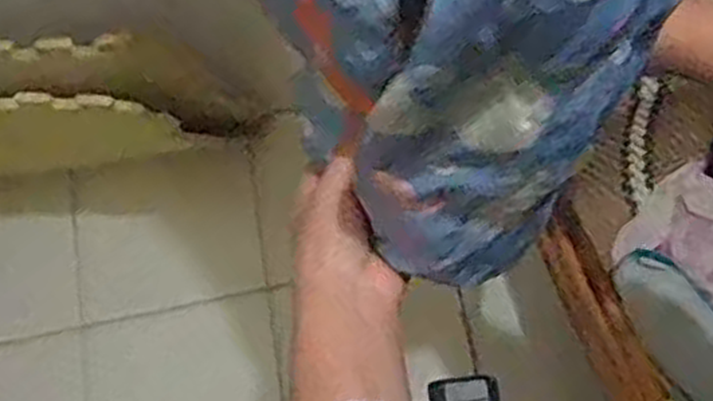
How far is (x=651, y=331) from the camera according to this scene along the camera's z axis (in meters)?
0.924

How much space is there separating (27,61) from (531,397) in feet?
2.840

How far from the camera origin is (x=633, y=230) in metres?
1.015

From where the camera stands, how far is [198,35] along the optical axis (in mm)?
1158

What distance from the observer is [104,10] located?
112.5 centimetres

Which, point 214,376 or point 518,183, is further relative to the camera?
point 214,376

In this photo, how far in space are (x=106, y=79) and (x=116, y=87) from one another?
13mm

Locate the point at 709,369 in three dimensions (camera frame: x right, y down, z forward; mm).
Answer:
(371, 179, 906)

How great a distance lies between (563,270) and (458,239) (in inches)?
12.54

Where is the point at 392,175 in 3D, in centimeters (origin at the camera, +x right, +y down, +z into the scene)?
(1.6, -1.1, 38.6)

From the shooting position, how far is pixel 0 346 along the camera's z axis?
4.713 feet

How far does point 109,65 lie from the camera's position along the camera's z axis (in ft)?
3.296

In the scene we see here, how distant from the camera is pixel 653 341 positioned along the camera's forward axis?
3.033 feet

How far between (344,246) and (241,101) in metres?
0.753

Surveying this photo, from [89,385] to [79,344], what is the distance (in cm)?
6.5

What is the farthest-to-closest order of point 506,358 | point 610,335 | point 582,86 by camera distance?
point 506,358 → point 610,335 → point 582,86

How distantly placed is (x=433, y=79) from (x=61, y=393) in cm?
126.7

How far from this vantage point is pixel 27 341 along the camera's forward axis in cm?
144.4

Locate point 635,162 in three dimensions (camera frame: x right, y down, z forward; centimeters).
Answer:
(32.2, -4.3, 100.3)

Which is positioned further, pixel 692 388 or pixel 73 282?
pixel 73 282

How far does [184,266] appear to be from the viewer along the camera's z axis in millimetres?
1549

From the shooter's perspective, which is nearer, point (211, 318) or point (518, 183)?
point (518, 183)

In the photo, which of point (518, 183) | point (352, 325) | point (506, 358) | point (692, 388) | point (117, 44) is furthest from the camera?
point (506, 358)
